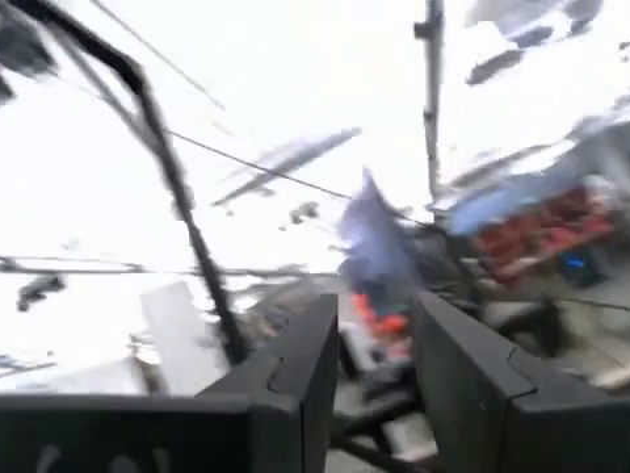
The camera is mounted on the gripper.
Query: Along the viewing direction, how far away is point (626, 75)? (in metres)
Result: 3.940 m
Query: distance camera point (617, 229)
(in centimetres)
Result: 402.2 cm
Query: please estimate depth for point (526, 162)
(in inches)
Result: 166.2 in
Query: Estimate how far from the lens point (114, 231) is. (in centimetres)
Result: 317.8 cm
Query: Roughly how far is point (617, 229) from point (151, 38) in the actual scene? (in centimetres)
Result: 434.6 cm
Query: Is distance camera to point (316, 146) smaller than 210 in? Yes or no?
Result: Yes
